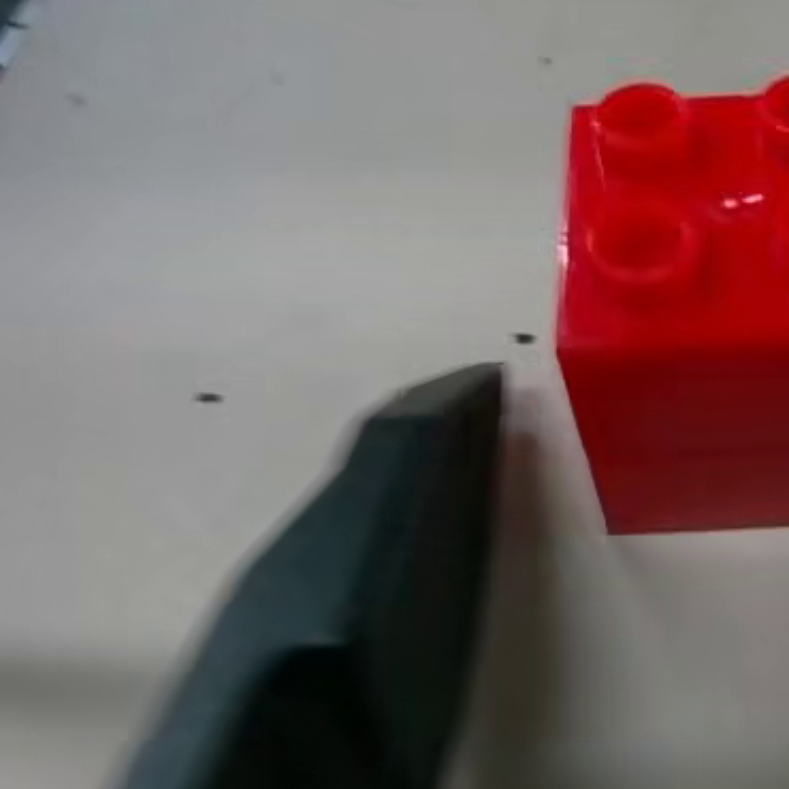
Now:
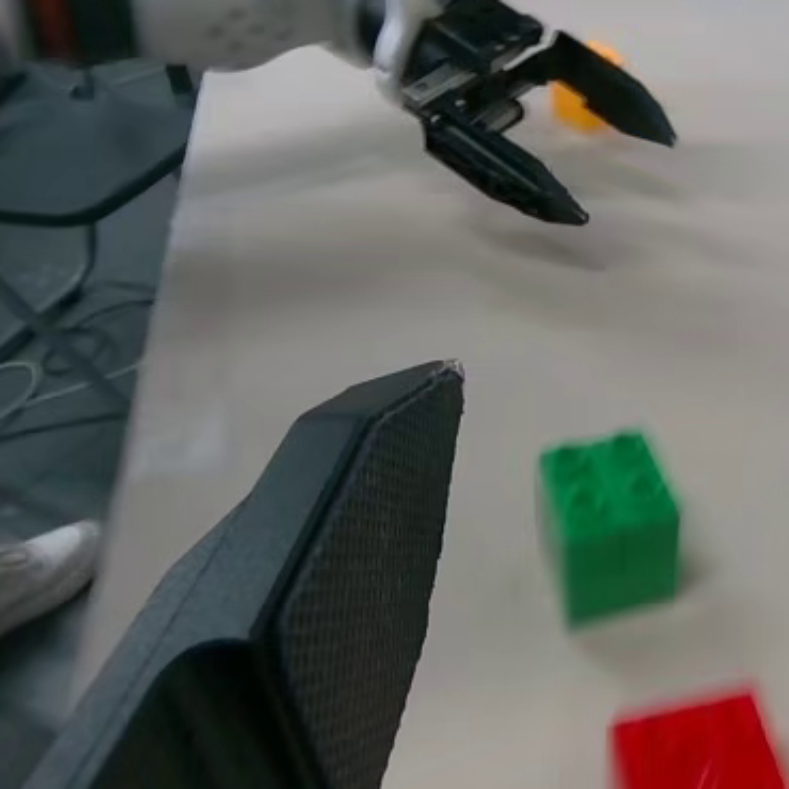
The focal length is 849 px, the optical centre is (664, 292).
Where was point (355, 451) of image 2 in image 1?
on the gripper
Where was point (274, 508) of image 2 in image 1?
on the gripper
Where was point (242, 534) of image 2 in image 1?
on the gripper
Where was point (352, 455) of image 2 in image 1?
on the gripper
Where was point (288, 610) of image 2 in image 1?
on the gripper
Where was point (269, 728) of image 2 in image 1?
on the gripper
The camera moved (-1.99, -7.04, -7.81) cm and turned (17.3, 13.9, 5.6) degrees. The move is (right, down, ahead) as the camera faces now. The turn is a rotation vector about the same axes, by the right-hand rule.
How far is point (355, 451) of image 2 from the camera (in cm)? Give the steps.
Match in image 1: it moves with the camera, so can't triangulate
Estimated depth ~ 7.1 cm
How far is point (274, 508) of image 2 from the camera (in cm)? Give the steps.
Match in image 1: it moves with the camera, so can't triangulate
Estimated depth ~ 6.5 cm
